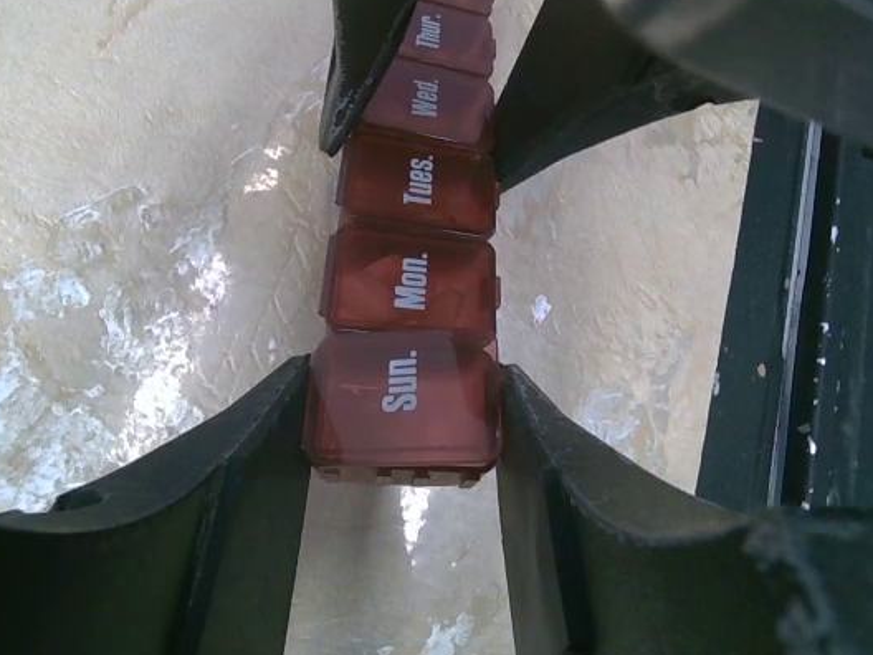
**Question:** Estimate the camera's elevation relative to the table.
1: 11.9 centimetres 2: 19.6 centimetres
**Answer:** 2

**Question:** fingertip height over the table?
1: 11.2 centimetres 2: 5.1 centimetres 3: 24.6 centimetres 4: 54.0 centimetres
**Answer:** 2

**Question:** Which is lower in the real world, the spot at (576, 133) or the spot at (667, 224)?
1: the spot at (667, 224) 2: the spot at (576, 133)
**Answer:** 1

